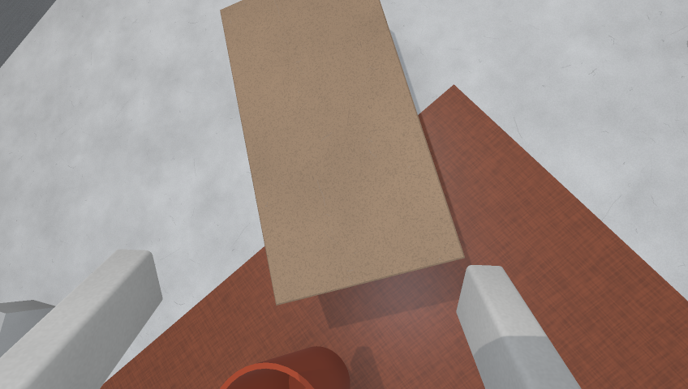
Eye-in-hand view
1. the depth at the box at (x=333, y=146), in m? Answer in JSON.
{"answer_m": 0.210}
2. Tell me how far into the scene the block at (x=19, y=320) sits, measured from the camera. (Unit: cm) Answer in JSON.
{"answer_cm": 30.3}
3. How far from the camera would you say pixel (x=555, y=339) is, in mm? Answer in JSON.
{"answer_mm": 228}
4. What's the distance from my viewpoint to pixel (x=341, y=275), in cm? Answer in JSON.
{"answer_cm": 19.5}
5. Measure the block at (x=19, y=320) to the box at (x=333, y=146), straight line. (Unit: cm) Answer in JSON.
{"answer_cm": 32.7}
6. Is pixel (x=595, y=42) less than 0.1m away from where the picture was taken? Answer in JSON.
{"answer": false}
